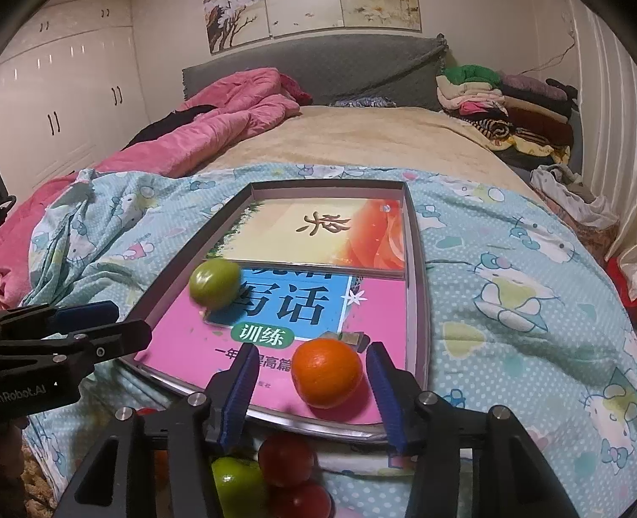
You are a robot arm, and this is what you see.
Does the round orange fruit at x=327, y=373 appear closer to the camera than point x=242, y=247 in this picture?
yes
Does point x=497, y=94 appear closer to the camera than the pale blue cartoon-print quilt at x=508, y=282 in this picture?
no
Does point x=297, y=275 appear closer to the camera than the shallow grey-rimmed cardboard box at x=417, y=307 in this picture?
no
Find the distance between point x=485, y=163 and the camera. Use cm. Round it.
51 cm
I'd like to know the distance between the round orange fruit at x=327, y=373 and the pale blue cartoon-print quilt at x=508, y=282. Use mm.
175 mm
